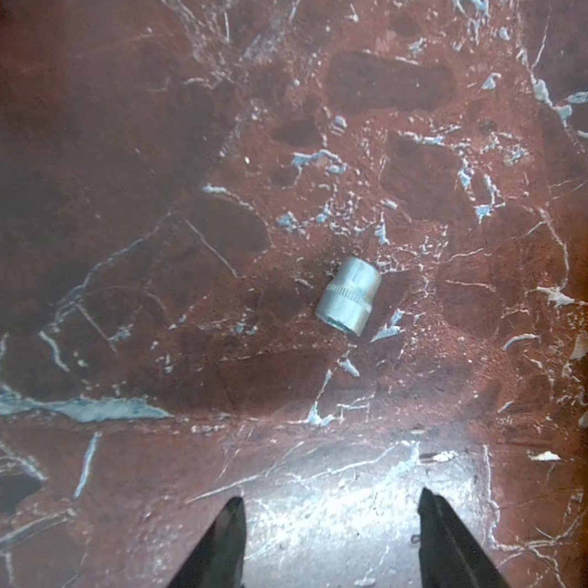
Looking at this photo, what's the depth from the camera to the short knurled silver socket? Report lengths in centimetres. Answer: 12.9
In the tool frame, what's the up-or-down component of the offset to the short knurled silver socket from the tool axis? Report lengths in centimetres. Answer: 2.9 up
